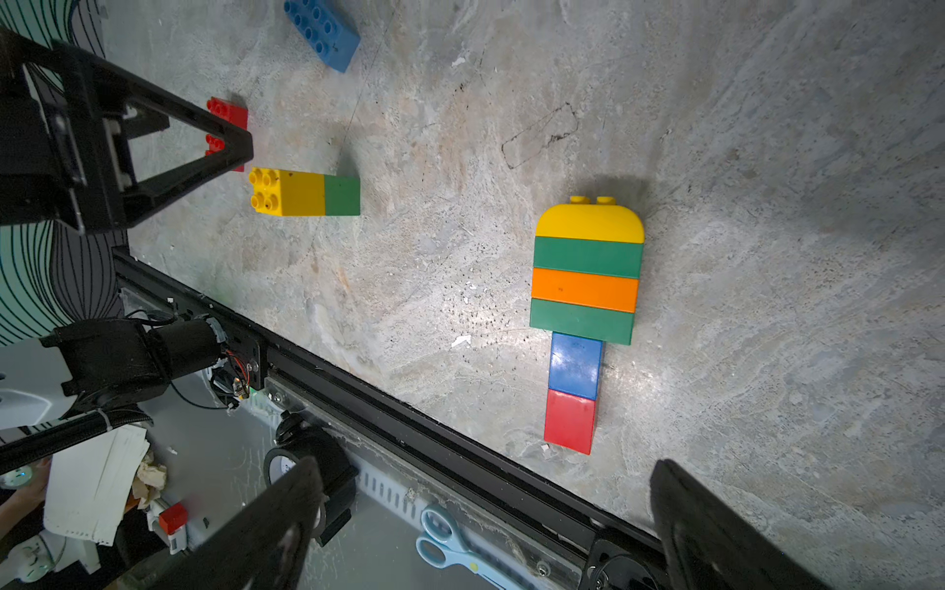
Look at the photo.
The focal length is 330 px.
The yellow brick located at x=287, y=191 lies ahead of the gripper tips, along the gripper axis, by 191 millimeters.
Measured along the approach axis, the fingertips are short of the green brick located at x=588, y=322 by 116 millimeters.
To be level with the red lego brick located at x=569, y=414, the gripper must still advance 105 millimeters.
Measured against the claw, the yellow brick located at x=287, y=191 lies left.
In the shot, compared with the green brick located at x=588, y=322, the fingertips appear lower.
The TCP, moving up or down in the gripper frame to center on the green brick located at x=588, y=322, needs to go 21 millimeters down.
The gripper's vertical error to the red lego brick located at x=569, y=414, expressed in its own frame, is 82 millimeters down.
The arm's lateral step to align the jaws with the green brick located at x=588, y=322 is 66 millimeters right.
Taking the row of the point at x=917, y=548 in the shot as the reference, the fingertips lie above it.
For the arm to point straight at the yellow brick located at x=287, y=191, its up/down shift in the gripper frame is 39 millimeters up.
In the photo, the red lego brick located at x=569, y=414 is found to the right of the gripper.
